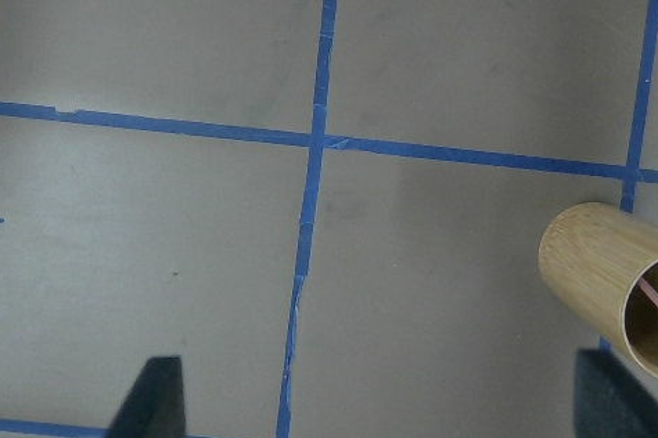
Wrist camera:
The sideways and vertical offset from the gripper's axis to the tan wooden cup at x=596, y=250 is 15.9 centimetres right and 4.4 centimetres down.
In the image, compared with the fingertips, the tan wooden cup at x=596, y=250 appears higher.
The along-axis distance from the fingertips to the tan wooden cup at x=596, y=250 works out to 24.7 centimetres.
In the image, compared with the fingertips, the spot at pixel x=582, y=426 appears lower.
